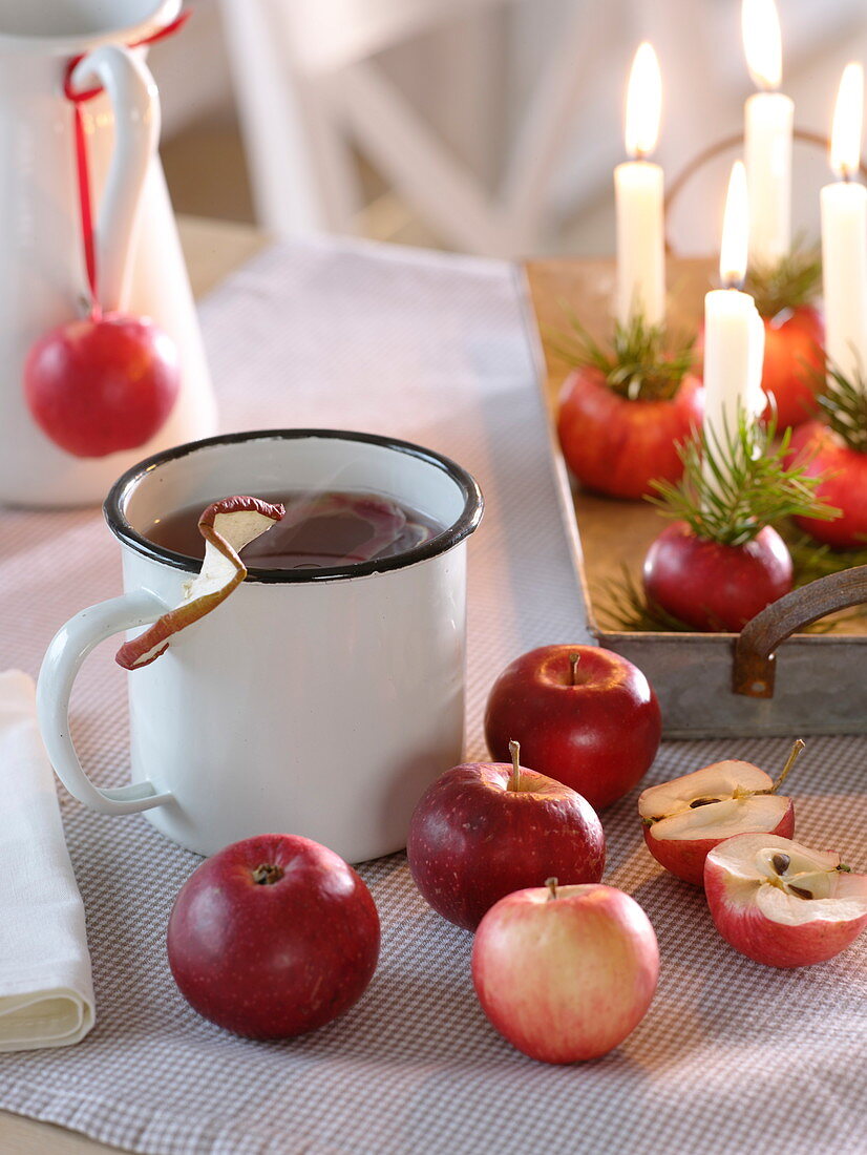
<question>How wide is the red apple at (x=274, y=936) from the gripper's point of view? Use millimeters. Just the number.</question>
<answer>58</answer>
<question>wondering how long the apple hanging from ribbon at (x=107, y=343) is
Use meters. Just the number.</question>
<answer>0.153</answer>
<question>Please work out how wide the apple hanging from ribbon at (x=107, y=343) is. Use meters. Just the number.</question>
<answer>0.050</answer>
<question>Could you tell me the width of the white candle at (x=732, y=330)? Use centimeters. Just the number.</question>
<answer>2.0</answer>
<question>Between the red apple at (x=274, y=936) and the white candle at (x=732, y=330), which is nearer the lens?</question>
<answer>red apple</answer>
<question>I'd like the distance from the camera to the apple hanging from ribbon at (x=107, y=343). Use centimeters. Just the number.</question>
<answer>78.5</answer>
